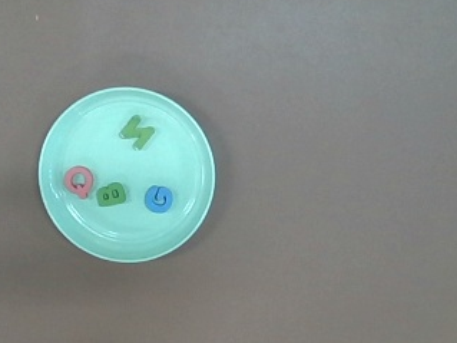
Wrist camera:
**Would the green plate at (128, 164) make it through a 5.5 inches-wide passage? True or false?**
False

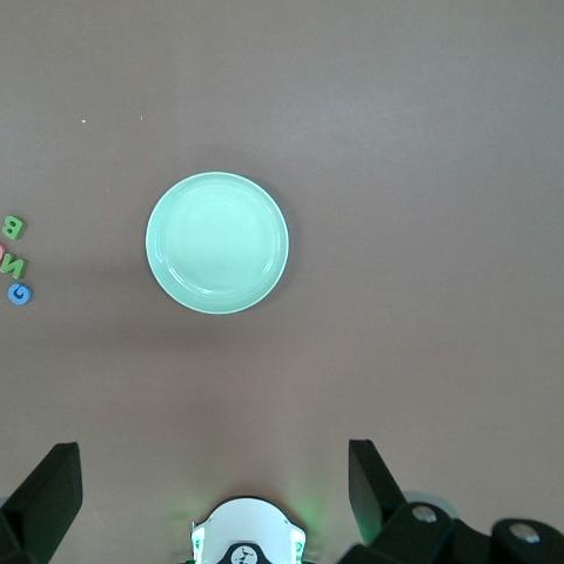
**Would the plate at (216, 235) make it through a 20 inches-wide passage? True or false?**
True

